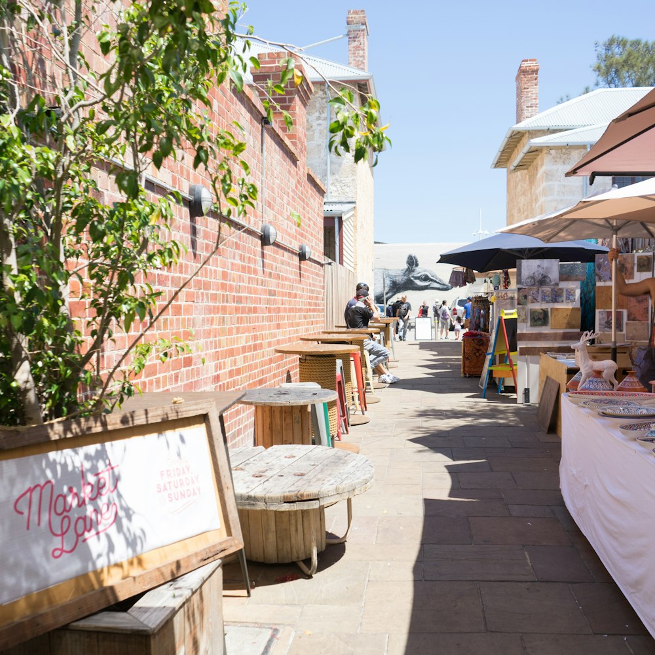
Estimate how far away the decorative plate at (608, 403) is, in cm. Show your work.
Opposite edges: (581, 406), (632, 401)
Real size ≈ 32.9 cm
Size in pixels = √((632 − 581)² + (406 − 401)²) = 51 px
Focal length ≈ 660 px
Depth = focal length × real size / size in pixels = 660 × 32.9 / 51 = 425.8 cm
